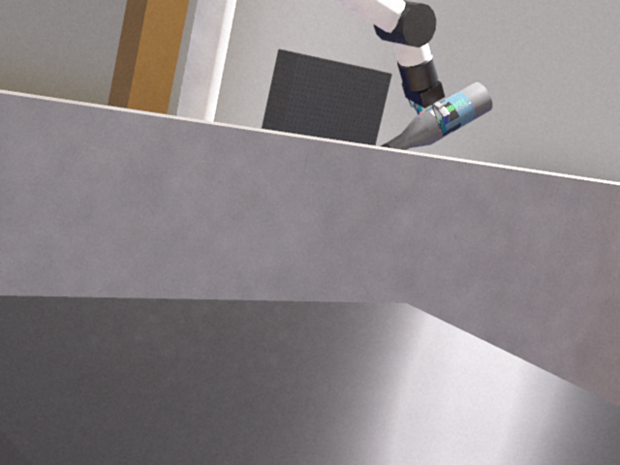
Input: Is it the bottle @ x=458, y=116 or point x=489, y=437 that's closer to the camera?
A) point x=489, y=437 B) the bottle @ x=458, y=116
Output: A
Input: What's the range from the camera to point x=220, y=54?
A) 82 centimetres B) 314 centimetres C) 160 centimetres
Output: C
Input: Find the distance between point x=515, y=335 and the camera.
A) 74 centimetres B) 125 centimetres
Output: B
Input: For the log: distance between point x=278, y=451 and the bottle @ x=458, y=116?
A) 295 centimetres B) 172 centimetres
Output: B
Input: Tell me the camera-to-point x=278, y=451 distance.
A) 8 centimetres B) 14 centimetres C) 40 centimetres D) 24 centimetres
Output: D
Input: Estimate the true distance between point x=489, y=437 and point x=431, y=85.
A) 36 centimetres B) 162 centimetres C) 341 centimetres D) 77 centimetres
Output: B
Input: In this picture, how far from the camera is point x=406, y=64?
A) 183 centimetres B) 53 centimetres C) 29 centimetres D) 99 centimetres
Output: A
